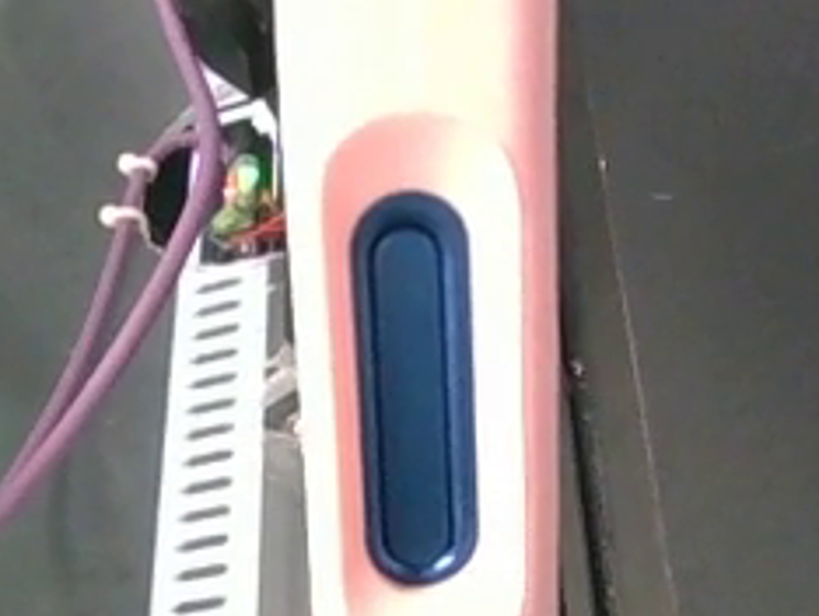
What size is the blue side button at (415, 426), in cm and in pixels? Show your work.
Actual size ~ 2.1 cm
Edge pixels: (410, 194), (420, 582)
Apparent size = sqrt((420 - 410)**2 + (582 - 194)**2) = 388 px
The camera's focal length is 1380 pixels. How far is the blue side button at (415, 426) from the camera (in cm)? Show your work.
Depth = focal length * actual size / apparent size = 1380 * 2.1 / 388 = 7.5 cm
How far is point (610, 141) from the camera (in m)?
0.514
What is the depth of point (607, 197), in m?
0.499
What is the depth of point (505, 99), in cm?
6.7
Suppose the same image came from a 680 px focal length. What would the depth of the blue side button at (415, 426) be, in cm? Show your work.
Depth = focal length * actual size / apparent size = 680 * 2.1 / 388 = 3.7 cm
